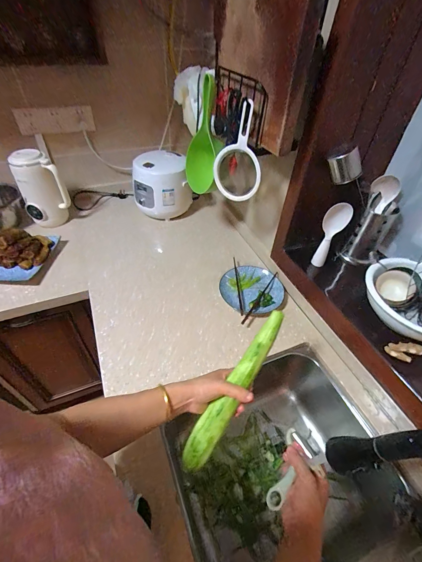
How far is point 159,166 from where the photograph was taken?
0.984 m

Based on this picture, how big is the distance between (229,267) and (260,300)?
16.3cm

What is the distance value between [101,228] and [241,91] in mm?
710

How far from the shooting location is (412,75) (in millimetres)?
591

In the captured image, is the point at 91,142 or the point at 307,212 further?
the point at 91,142

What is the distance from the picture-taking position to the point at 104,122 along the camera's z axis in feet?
3.271

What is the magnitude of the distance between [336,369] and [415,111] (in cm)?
65.9

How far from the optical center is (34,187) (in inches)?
34.93

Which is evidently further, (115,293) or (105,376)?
(115,293)

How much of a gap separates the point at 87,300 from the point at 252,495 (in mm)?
685

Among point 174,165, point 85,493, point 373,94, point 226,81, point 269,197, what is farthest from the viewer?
point 174,165

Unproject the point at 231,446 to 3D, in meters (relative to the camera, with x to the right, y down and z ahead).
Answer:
(0.055, 0.440, 0.729)

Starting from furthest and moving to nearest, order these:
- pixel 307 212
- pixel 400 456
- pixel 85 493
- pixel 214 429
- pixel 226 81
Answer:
pixel 307 212
pixel 226 81
pixel 214 429
pixel 400 456
pixel 85 493

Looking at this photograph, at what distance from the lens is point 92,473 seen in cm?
27.1

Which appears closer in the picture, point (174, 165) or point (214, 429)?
point (214, 429)

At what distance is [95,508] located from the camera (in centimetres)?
24.1

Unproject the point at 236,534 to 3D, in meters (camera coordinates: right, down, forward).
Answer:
(0.058, 0.565, 0.610)

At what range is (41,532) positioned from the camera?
0.634ft

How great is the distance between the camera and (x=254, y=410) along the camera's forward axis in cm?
80.5

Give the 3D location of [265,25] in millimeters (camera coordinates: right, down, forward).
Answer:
(111, -518, 551)

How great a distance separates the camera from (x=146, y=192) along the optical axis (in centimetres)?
99.8

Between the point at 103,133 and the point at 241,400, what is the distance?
104.5 cm

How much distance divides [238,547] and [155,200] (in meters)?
1.007
